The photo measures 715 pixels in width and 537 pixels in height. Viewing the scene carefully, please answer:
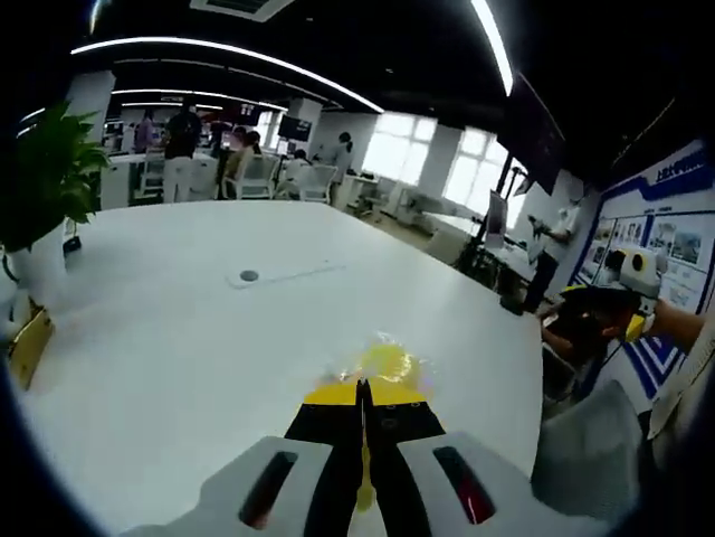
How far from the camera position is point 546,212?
3.45 meters

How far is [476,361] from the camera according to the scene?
39.4cm

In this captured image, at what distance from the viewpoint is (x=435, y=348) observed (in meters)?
0.41

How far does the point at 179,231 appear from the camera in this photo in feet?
1.64

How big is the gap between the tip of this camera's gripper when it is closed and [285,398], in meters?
0.17

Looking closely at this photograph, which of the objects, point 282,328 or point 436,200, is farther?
point 436,200

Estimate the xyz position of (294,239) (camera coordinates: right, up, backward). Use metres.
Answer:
(-0.200, 0.084, -0.678)

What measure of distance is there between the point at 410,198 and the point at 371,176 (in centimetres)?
102.6

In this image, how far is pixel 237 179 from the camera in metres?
2.26

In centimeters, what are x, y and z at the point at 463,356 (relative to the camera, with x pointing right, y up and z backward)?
(19.5, -16.9, -40.3)

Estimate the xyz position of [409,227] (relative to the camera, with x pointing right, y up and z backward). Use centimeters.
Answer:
(106.1, 90.5, -515.2)

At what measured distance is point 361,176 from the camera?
200.35 inches

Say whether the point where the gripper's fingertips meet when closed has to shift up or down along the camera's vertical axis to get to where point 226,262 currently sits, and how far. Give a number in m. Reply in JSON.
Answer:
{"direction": "up", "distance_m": 0.063}

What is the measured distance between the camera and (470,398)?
12.01 inches

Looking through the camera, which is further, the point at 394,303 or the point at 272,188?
the point at 272,188

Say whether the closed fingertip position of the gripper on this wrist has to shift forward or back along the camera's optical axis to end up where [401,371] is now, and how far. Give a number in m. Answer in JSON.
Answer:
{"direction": "forward", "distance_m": 0.158}

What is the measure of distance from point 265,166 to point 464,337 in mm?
2741

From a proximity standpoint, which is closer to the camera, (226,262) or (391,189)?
(226,262)

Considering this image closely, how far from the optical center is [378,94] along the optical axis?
13.536 feet

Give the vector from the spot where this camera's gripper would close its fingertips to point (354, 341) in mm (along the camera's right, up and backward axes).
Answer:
(-9, -68, -244)

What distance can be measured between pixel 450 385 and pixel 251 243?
556 mm

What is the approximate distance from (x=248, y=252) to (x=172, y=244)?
0.21 meters

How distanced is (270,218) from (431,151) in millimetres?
5033

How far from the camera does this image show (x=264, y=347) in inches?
11.68

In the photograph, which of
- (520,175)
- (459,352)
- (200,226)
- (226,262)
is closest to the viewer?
(459,352)

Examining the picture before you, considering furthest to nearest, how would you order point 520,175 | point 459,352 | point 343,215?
point 520,175 → point 343,215 → point 459,352

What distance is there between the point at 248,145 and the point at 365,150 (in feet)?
13.05
